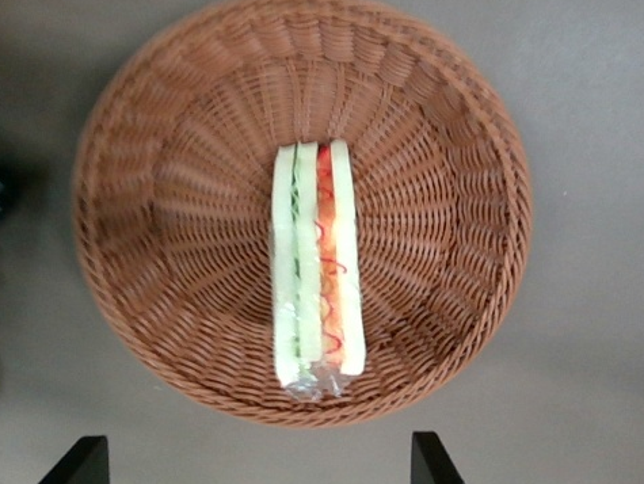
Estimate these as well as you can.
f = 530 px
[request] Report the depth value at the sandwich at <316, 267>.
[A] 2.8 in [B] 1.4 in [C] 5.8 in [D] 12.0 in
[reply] [D]
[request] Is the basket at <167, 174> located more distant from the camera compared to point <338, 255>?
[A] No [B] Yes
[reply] [B]
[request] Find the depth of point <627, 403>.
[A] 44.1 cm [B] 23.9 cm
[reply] [A]
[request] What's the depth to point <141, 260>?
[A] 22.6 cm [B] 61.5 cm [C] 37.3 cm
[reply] [C]
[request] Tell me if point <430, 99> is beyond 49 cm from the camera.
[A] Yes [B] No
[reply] [B]
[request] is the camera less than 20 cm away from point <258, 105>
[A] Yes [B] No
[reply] [B]
